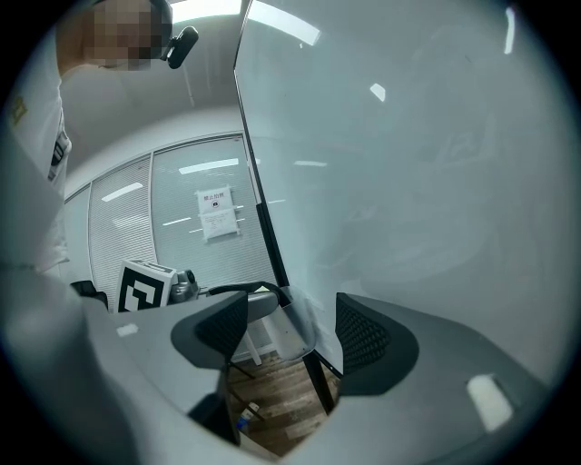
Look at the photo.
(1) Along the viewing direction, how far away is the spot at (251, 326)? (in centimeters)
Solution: 109.9 centimeters
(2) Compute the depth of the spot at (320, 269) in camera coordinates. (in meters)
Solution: 0.147 meters
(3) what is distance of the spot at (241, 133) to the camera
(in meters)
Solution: 1.317 meters
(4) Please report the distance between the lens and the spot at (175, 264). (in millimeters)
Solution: 1001 millimeters
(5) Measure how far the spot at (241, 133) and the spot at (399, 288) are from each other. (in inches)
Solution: 70.8 inches
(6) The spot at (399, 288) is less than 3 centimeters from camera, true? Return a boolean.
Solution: false
